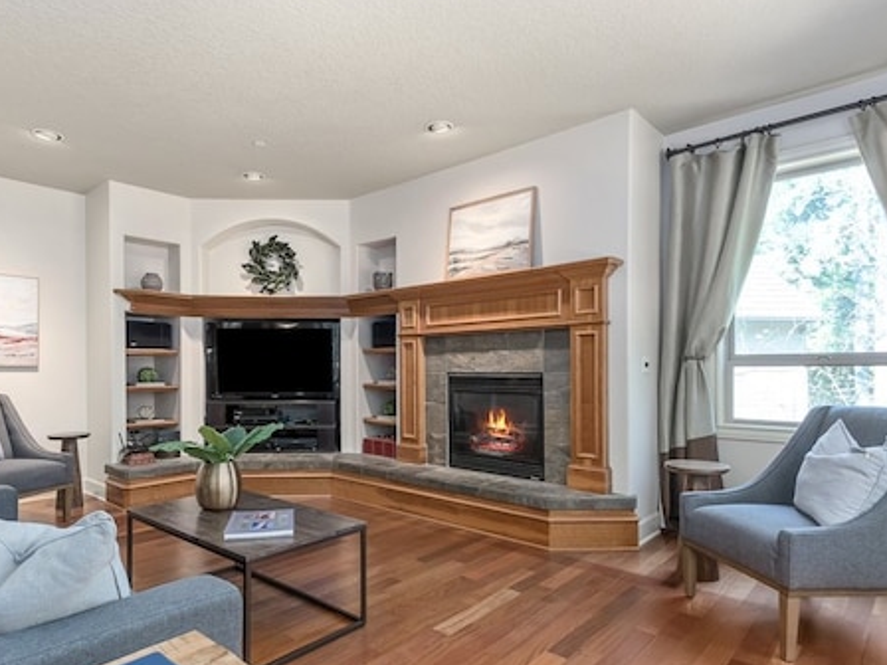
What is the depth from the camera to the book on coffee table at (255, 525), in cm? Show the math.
Opposite edges: (224, 527), (295, 523)
True size across the line of sight ≈ 29.8 cm
Apparent size = √((295 − 224)² + (527 − 523)²) = 71 px
Focal length ≈ 580 px
Depth = focal length × true size / apparent size = 580 × 29.8 / 71 = 243.4 cm
